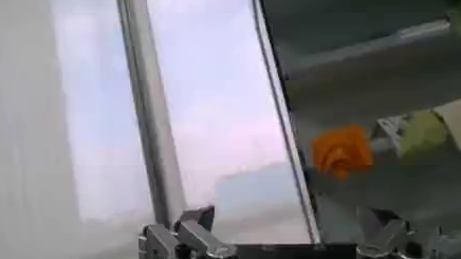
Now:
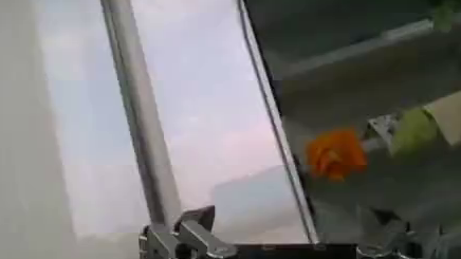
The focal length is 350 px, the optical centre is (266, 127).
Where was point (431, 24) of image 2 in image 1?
[448, 25]
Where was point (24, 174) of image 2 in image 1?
[32, 155]
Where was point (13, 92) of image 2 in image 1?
[24, 72]
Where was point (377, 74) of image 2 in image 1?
[390, 73]
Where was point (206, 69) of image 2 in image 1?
[217, 59]
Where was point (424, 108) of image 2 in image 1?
[435, 110]
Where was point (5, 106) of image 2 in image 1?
[16, 86]
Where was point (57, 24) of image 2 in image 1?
[71, 7]
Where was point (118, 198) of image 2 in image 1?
[123, 183]
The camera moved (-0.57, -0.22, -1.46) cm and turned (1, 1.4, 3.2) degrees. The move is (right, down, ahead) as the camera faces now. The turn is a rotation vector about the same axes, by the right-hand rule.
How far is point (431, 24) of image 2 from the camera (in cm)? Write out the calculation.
In image 1: (448, 25)
Lens distortion: small
Without the rotation = (448, 25) rotated by (-1, -1.4, -3.2) degrees = (431, 23)
Parallax in y = 23 - 24 = -1 px, too small to triangulate
Depth by eye: about 126.4 cm
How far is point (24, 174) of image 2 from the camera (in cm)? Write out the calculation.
In image 1: (32, 155)
Lens distortion: small
Without the rotation = (32, 155) rotated by (-1, -1.4, -3.2) degrees = (21, 175)
Parallax in x = 21 - 24 = -3 px, too small to triangulate
Depth by eye: about 181.3 cm
